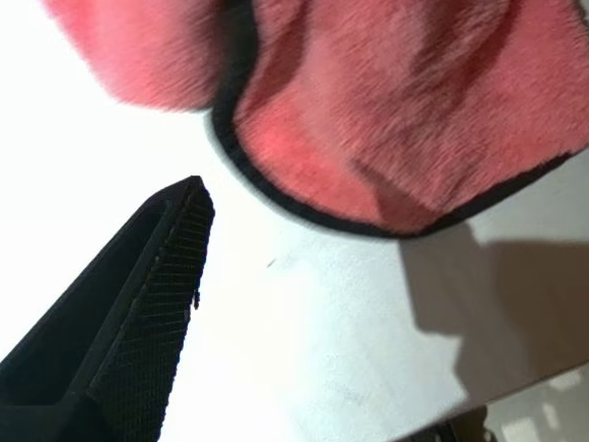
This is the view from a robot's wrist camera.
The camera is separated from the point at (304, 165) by 21.7 centimeters.
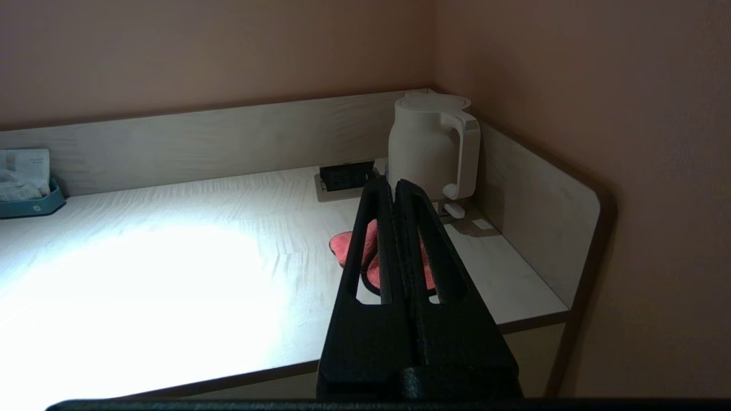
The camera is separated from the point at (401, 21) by 75.3 centimeters.
